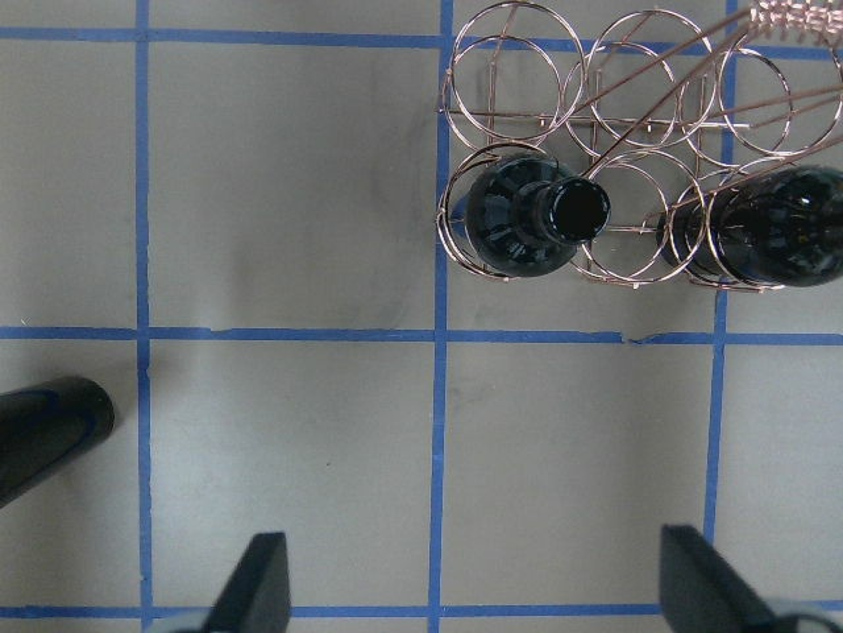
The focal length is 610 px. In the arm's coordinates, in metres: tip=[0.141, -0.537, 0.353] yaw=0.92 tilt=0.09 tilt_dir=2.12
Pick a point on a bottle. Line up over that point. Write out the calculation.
Bottle: at (531, 211)
Spot straight below the gripper: (427, 380)
Error right in the picture ≈ 0.043 m
Error up in the picture ≈ 0.106 m
Picture right, in the arm's axes = (cos(yaw), sin(yaw)) = (cos(0.92), sin(0.92)) = (0.606, 0.796)
Picture up, in the arm's axes = (-sin(yaw), cos(yaw)) = (-0.796, 0.606)
Move = error right * picture right + error up * picture up = 0.043 * (0.606, 0.796) + 0.106 * (-0.796, 0.606) = (-0.058, 0.098) m
Goal = tip + move = (0.141, -0.537) + (-0.058, 0.098) = (0.083, -0.439) m
Length of the move = sqrt((-0.058)^2 + 0.098^2) = 0.114 m
Lined up before moving (within 0.02 m)? 0.114 >= 0.02, so no
